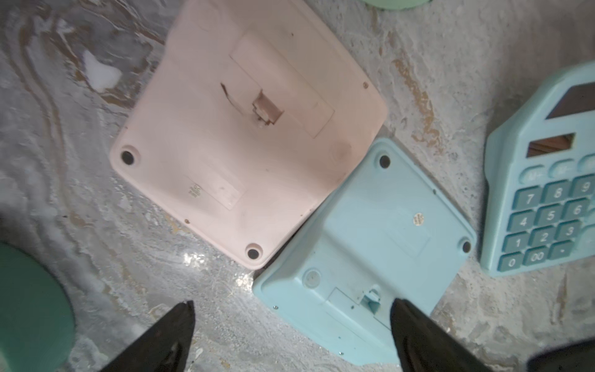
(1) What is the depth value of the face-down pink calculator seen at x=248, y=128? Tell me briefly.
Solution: It's 0.107 metres away.
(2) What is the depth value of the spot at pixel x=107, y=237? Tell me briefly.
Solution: Approximately 0.142 metres.
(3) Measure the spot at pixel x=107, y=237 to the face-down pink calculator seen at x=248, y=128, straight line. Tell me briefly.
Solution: It comes to 0.125 metres.
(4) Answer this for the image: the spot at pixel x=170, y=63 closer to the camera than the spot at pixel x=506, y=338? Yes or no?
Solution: Yes.
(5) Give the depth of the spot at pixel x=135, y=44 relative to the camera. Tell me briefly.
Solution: About 0.121 metres from the camera.
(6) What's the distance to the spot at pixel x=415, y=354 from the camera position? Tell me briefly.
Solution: It's about 0.081 metres away.
